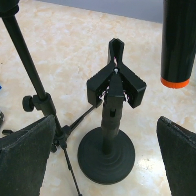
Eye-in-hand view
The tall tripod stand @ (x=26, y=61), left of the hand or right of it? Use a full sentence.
The lateral correction needed for the tall tripod stand @ (x=26, y=61) is to the left.
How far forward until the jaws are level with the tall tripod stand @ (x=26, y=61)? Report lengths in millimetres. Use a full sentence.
Moving straight along its axis, the tool tip reaches the level of the tall tripod stand @ (x=26, y=61) after 57 millimetres.
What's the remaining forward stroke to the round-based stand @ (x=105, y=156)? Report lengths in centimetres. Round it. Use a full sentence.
Moving straight along its axis, the tool tip reaches the level of the round-based stand @ (x=105, y=156) after 4 centimetres.
